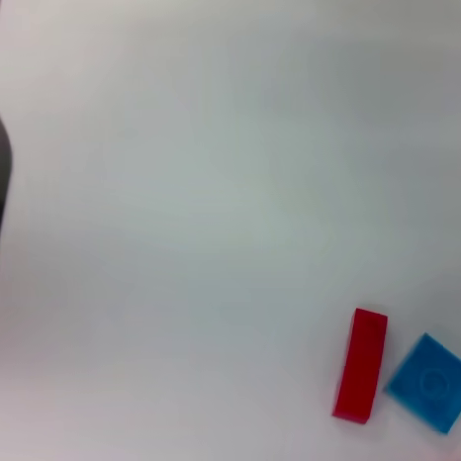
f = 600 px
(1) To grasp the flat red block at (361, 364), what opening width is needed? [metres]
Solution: 0.016 m
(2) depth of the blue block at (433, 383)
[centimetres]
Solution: 27.7 cm
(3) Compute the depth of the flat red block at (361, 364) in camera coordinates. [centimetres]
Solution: 27.8 cm
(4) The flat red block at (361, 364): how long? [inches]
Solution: 2.0 in
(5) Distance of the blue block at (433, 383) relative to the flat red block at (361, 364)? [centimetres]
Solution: 3.4 cm
